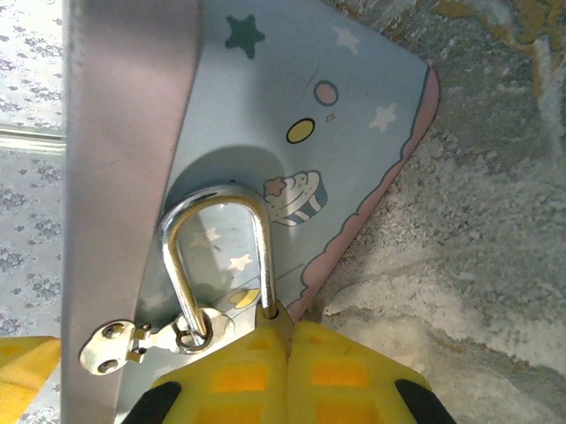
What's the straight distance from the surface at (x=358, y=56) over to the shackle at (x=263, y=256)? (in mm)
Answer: 52 mm
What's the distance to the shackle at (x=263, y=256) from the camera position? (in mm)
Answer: 89 mm
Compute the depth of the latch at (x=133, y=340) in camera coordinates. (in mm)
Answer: 89 mm
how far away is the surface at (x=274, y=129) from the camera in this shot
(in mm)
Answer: 73 mm
